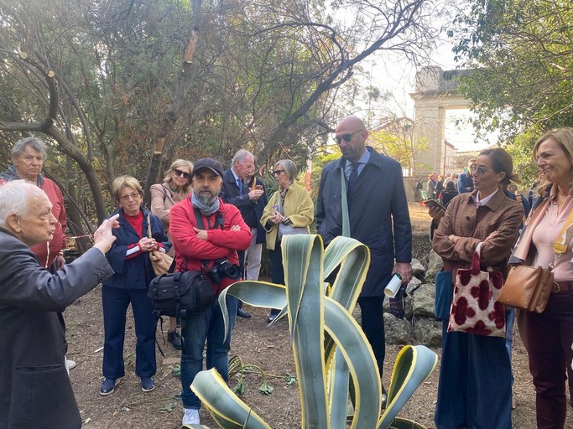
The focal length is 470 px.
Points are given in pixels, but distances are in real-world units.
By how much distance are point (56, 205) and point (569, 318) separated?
3.90 m

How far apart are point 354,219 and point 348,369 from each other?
197 cm

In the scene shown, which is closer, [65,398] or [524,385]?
[65,398]

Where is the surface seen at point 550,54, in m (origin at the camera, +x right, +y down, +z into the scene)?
(3.87, -2.34, 6.94)

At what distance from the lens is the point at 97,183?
663 cm

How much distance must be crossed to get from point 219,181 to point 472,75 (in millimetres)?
6414

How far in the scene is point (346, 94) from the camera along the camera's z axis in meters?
9.65

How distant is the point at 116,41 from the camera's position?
7661 millimetres

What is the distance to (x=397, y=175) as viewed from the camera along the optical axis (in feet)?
11.7

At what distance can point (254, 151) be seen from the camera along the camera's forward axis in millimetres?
8921

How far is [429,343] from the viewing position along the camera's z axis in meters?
4.94

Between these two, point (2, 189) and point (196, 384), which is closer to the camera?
point (196, 384)

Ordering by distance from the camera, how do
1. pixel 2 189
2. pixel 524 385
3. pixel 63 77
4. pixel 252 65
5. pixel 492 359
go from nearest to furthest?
pixel 2 189 → pixel 492 359 → pixel 524 385 → pixel 63 77 → pixel 252 65

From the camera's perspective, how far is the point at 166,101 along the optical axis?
795 centimetres

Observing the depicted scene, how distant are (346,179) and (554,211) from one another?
1421 mm

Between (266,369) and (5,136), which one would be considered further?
(5,136)

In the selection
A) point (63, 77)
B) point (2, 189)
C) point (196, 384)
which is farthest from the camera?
point (63, 77)

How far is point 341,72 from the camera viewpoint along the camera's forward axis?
8.05 meters

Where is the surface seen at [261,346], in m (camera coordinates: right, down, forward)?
(-0.26, 1.38, 4.93)

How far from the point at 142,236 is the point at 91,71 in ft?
16.9

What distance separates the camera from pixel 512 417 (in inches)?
136

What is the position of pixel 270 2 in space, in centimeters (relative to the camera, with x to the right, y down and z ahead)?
(-26, -341, 761)

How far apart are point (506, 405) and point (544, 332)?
0.66 metres
